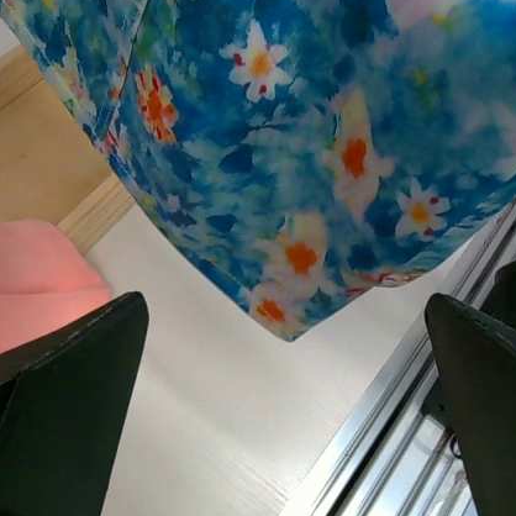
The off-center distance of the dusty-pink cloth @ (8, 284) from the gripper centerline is 0.261 metres to the left.
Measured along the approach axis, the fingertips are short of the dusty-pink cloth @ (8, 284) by 0.170 metres.
